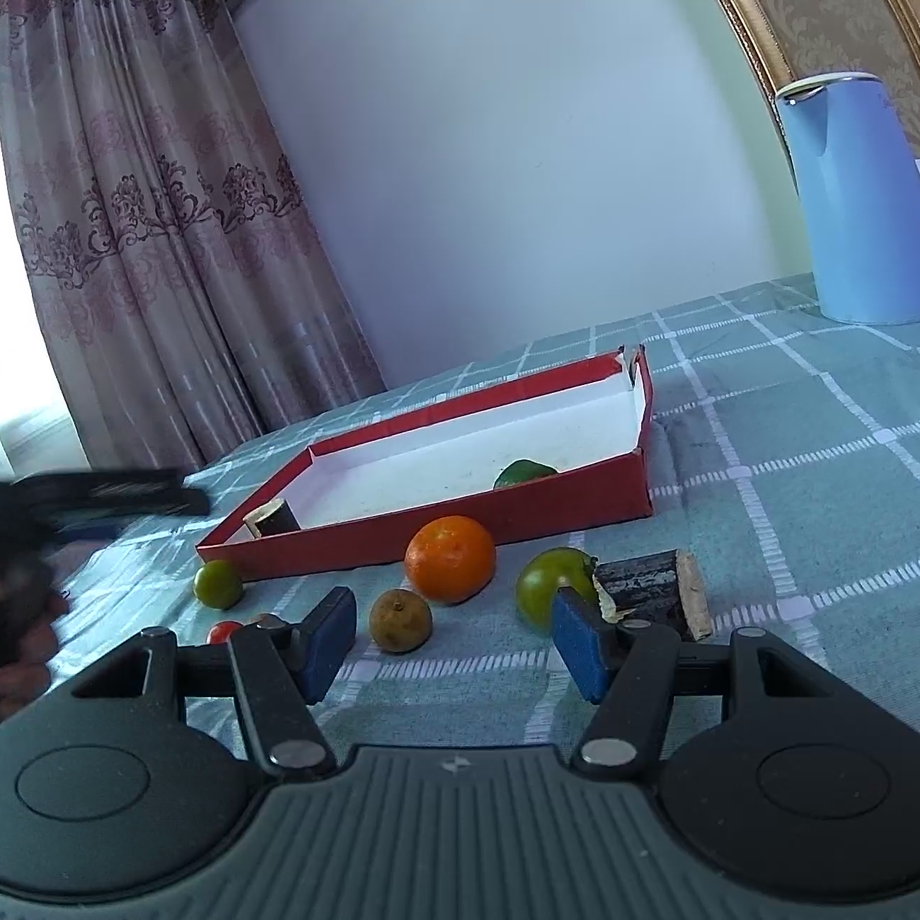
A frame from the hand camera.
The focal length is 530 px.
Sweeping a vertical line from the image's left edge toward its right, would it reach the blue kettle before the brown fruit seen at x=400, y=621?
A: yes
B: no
B
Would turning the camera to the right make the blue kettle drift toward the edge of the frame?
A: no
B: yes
A
